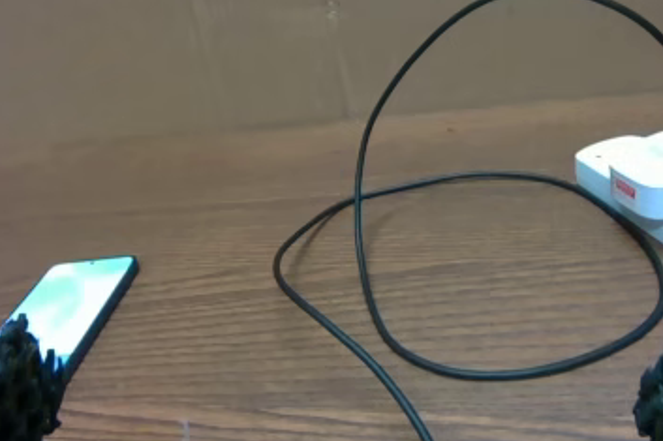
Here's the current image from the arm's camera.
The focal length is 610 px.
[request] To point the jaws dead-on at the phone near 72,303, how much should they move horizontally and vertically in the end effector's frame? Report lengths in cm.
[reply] left: 20.8; down: 20.8
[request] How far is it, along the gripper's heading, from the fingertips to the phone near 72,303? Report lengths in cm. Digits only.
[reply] 26.8
